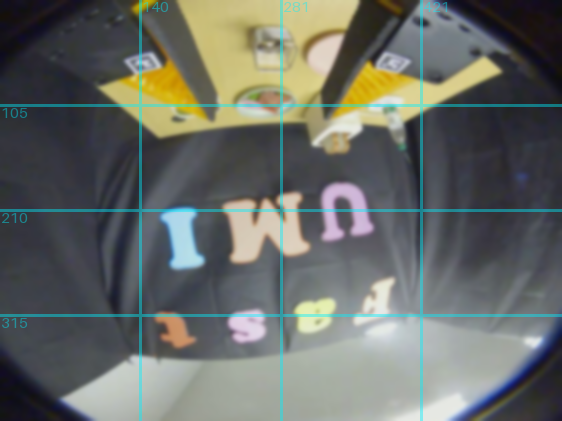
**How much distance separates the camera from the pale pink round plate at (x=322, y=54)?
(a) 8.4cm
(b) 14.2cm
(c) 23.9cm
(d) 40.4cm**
d

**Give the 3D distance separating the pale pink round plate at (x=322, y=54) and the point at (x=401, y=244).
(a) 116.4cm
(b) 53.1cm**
a

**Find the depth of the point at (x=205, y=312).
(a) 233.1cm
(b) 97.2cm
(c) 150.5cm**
b

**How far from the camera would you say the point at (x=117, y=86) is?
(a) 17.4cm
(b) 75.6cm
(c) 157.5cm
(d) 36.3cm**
d

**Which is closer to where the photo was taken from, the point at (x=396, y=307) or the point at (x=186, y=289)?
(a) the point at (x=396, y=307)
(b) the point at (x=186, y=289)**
b

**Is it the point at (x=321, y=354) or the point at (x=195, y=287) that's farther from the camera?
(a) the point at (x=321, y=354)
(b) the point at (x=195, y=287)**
a

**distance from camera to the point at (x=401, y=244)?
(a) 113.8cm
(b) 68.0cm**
a

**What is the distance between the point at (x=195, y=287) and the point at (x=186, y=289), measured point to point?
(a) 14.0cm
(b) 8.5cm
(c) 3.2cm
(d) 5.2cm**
d

